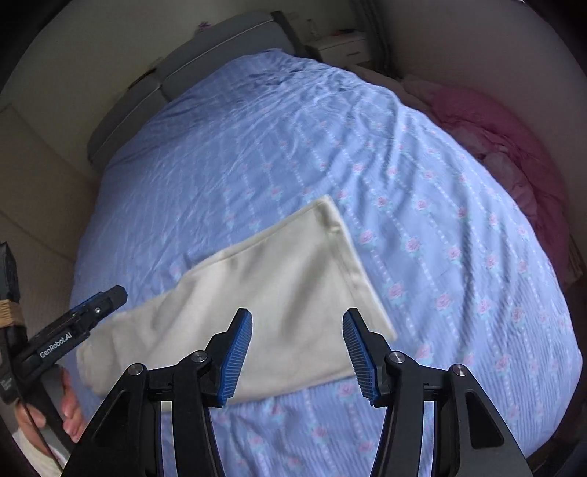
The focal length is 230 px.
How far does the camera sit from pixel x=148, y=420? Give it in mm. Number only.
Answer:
46
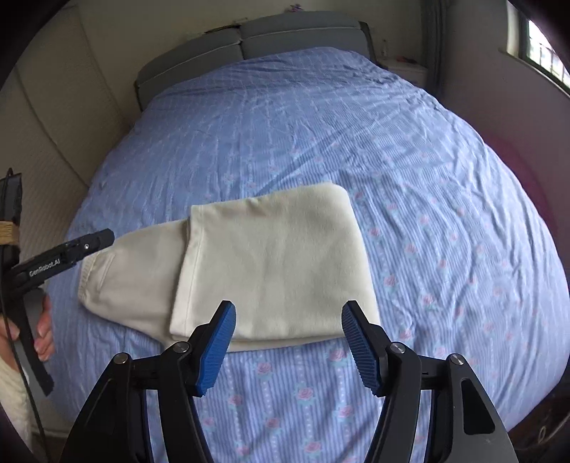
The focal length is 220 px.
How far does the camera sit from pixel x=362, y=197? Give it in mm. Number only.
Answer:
390
